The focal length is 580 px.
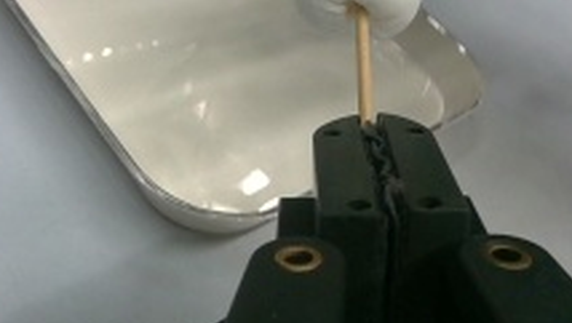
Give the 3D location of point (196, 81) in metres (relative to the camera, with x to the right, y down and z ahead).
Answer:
(-0.031, -0.028, 0.202)

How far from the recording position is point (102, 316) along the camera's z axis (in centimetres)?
14.4

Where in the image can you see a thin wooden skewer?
(362,73)

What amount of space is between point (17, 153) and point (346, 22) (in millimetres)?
99

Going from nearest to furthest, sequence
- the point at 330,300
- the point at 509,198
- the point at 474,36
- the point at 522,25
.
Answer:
the point at 330,300, the point at 509,198, the point at 474,36, the point at 522,25

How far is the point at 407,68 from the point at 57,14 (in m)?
0.138

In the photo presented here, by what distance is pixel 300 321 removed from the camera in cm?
6.2

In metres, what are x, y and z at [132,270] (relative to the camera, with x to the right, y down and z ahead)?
(-0.040, 0.029, 0.154)

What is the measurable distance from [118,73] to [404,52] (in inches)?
4.75

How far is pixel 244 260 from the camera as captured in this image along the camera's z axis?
16.6 cm

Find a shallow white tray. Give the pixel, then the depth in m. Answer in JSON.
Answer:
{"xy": [78, 94], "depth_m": 0.163}

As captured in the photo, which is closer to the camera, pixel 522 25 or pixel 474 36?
pixel 474 36

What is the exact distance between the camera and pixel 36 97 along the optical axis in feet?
0.590

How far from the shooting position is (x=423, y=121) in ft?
0.742

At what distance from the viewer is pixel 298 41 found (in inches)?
9.20

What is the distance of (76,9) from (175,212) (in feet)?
0.312

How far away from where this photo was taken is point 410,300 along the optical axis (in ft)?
0.263

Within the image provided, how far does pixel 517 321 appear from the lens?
61 mm

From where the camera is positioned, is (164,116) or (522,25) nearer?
(164,116)
